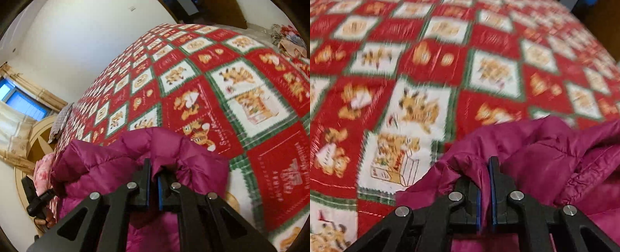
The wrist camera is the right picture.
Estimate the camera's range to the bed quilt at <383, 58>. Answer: 20.2 cm.
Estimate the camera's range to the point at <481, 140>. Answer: 12.6 cm.
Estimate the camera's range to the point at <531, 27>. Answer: 33.9 cm.
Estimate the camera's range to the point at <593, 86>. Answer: 27.5 cm.
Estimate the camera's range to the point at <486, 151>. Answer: 12.1 cm.
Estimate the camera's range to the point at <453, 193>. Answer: 8.3 cm.
